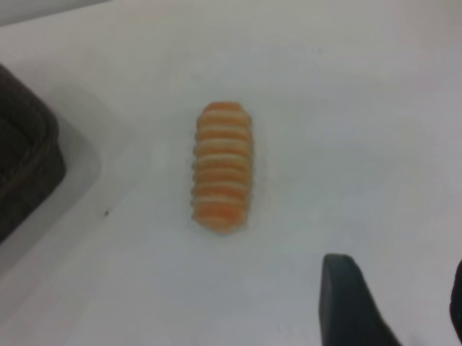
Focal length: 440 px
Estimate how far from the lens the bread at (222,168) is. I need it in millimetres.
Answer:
Close to 442 mm.
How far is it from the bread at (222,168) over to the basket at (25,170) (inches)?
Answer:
Somewhere around 7.9 in.
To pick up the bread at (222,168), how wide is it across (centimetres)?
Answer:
Around 6.2 cm across.
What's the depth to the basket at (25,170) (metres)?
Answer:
Somewhere near 0.449 m.
